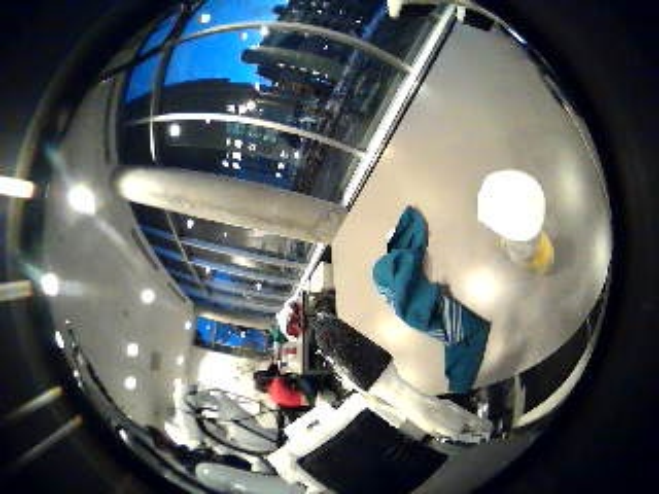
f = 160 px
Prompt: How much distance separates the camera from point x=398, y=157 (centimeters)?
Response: About 63.7 cm

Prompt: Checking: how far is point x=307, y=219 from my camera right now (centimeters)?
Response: About 190.5 cm

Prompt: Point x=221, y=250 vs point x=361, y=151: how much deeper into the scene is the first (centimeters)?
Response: About 131.2 cm

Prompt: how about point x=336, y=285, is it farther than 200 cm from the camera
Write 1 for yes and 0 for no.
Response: 0

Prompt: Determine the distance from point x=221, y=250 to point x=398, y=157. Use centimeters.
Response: About 381.7 cm

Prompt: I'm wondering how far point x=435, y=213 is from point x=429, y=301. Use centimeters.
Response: About 25.9 cm

